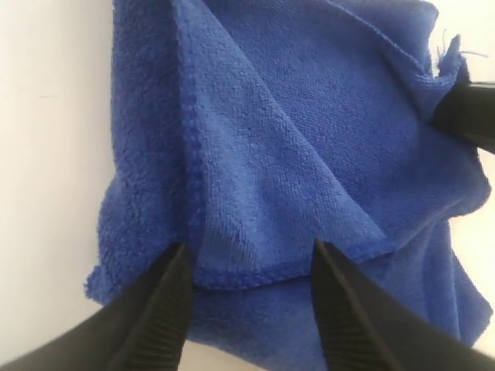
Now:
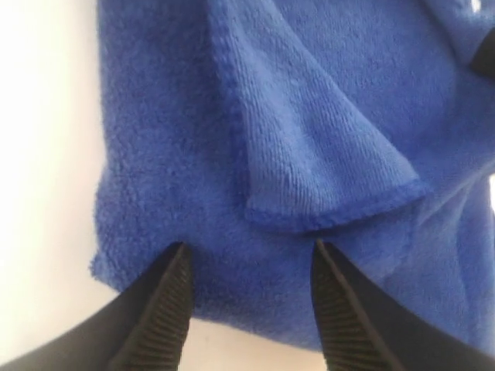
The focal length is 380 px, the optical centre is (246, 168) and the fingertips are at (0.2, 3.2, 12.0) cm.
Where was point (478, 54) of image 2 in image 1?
[436, 112]
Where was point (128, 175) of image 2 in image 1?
[132, 193]
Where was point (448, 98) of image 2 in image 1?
[413, 147]
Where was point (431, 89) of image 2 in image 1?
[399, 139]
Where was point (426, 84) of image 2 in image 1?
[394, 134]
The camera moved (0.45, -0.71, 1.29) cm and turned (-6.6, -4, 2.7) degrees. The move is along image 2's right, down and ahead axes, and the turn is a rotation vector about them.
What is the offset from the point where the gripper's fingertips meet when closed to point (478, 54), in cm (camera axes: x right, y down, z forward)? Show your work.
Match in image 1: (436, 112)
Lens distortion: small
Without the rotation = (436, 112) rotated by (6.6, 4, -2.7) degrees = (472, 53)
Disparity in x = 472 − 478 = -6 px, too small to triangulate
Estimated depth ≈ 17.3 cm
Right of the camera ≈ 10.4 cm
Down from the camera ≈ -5.1 cm
From the fingertips = (right, down, depth) − fingertips = (10.4, -5.1, 17.3) − (0.2, 3.2, 12.0) = (10.2, -8.3, 5.3) cm
Would closing now pinch that exact spot? no
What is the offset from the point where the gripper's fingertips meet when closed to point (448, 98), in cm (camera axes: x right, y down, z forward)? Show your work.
Match in image 1: (413, 147)
Lens distortion: small
Without the rotation = (413, 147) rotated by (6.6, 4, -2.7) degrees = (446, 92)
Disparity in y = 92 − 98 = -6 px, too small to triangulate
Estimated depth ≈ 17.7 cm
Right of the camera = (x − centre x) × depth ÷ focal length = (448 − 246) × 17.7 ÷ 380 = 9.4 cm
Down from the camera = (y − centre y) × depth ÷ focal length = (98 − 168) × 17.7 ÷ 380 = -3.3 cm
From the fingertips = (right, down, depth) − fingertips = (9.4, -3.3, 17.7) − (0.2, 3.2, 12.0) = (9.2, -6.5, 5.7) cm
Would closing now pinch that exact spot? no
